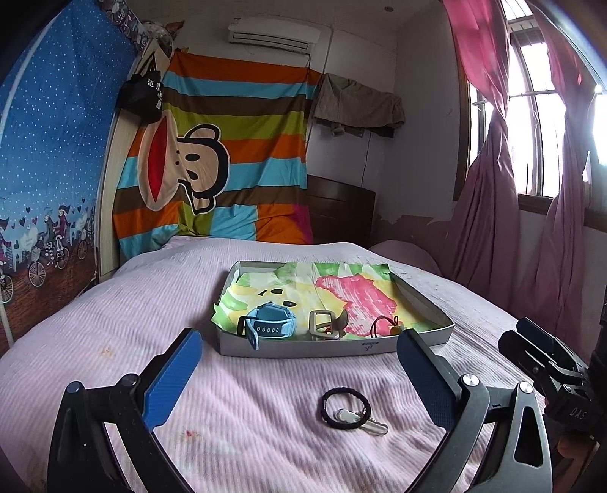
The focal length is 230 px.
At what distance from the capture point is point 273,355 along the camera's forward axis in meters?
0.253

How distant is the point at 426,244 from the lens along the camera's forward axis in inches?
51.05

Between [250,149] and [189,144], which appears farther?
[250,149]

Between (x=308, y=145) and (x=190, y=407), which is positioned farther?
(x=308, y=145)

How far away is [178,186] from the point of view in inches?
47.10

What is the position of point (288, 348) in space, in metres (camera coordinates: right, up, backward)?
(-0.013, -0.093, -0.249)

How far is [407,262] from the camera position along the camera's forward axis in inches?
45.98

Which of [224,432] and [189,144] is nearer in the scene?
[224,432]

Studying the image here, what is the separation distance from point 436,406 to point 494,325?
0.405 metres

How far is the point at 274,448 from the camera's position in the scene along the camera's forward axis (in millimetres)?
150

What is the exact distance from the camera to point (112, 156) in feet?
2.894

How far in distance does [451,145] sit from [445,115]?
0.255m

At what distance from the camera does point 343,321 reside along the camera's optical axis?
0.281 metres

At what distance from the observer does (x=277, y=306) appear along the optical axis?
0.289 metres

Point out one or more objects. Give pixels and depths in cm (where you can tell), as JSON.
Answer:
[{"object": "small charm", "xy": [396, 330]}, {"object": "shallow grey tray", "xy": [304, 348], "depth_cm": 25.2}, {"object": "striped monkey-print cloth", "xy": [213, 170], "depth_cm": 139.7}, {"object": "key", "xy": [351, 414], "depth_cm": 18.9}, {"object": "painted paper sheet", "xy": [353, 292], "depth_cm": 44.9}, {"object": "blue watch", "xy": [270, 325], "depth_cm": 25.0}]

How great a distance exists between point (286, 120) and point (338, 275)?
4.974 feet

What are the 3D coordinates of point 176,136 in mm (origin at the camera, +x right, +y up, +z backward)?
(-813, 841, -1210)

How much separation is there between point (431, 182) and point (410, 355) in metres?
1.547
